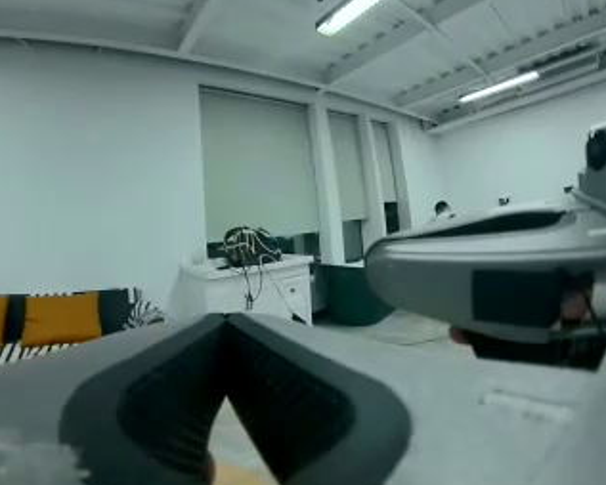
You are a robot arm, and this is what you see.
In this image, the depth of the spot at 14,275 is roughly 54.4 in.
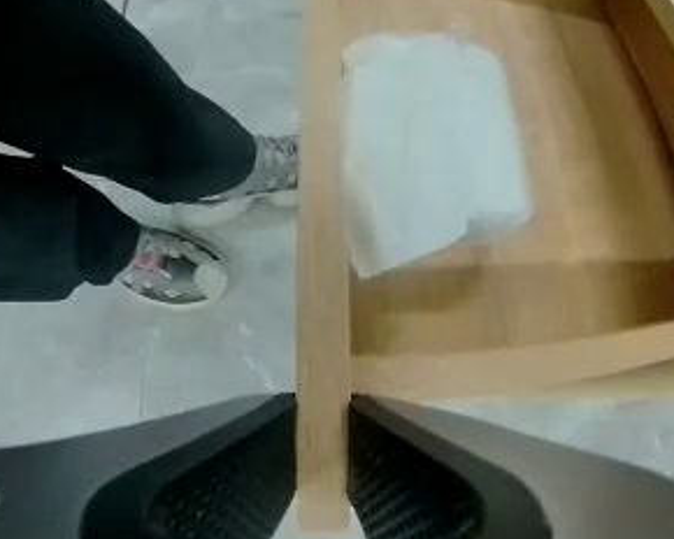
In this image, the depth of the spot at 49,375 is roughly 19.2 in.
